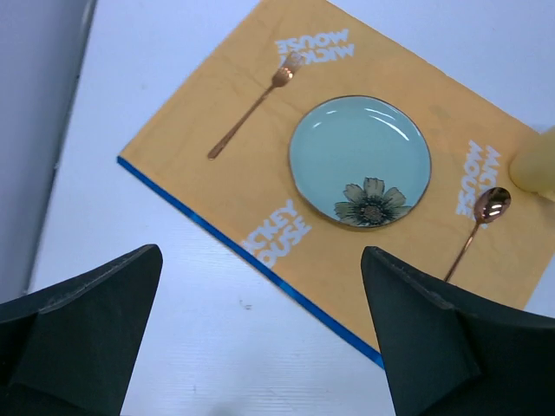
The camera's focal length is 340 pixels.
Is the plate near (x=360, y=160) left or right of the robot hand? Right.
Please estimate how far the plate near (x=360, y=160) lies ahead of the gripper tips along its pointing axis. About 28.3 cm.
